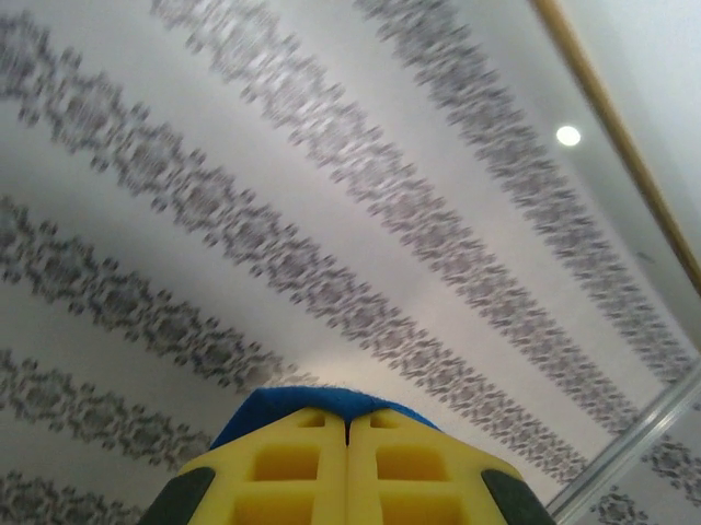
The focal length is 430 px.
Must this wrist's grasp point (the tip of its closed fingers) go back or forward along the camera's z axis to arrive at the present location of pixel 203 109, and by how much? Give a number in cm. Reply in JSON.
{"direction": "forward", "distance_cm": 29.3}

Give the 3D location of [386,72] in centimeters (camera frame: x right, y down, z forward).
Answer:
(4.3, -19.3, 42.9)

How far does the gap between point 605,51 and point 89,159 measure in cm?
56.9

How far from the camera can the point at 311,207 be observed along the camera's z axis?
45.9 cm

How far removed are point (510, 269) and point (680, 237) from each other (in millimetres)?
322

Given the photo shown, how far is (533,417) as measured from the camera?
72.7 centimetres

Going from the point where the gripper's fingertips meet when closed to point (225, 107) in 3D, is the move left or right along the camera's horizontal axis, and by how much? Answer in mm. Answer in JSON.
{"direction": "left", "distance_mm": 109}

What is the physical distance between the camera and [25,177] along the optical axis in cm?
36.2

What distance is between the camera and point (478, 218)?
0.54m

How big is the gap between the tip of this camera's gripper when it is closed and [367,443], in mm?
23

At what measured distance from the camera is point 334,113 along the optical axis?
0.43m

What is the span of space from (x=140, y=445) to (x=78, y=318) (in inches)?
7.13

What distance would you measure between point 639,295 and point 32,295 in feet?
2.72

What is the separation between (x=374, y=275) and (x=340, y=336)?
3.50 inches

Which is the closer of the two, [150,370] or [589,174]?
[150,370]

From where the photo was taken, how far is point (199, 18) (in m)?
0.36

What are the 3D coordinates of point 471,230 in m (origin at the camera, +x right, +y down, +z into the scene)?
(0.161, -0.045, 0.540)

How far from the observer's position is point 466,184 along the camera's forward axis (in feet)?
1.68

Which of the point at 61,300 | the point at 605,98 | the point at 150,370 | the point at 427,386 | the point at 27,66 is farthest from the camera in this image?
the point at 427,386

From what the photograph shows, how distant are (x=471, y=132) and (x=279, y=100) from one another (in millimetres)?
221

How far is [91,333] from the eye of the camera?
434 millimetres

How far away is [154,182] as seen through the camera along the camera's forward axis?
39.8 centimetres

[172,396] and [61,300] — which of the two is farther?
[172,396]

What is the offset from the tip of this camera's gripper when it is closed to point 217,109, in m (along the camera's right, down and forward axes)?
(-0.115, -0.177, 0.297)

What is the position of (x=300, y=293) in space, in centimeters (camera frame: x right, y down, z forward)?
(-4.9, 3.2, 49.6)

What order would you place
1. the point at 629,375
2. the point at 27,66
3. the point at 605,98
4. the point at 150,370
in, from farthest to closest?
1. the point at 629,375
2. the point at 605,98
3. the point at 150,370
4. the point at 27,66

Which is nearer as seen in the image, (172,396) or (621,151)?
(172,396)
